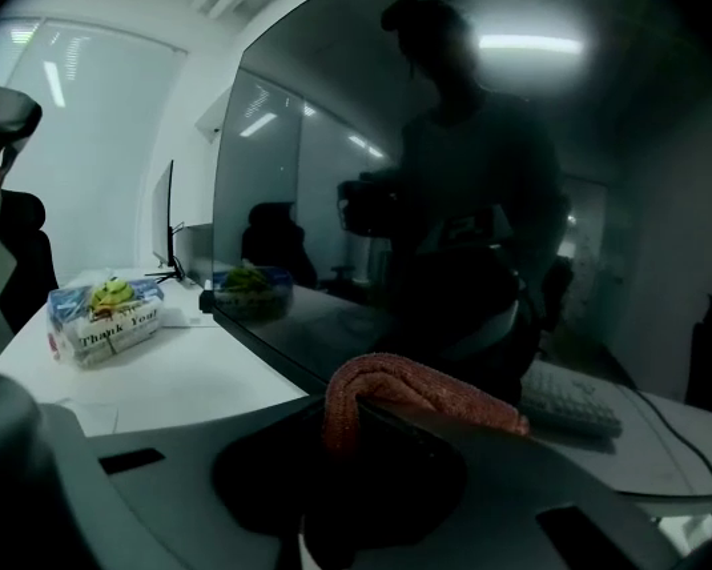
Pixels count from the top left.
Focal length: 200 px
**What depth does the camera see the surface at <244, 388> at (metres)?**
0.237 metres

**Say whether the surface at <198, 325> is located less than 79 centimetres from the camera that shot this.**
yep

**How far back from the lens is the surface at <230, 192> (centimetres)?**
16.9 centimetres

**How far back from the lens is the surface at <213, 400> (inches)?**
7.8 inches

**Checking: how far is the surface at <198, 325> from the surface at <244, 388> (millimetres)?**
241 millimetres

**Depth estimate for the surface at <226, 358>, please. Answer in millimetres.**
290 millimetres

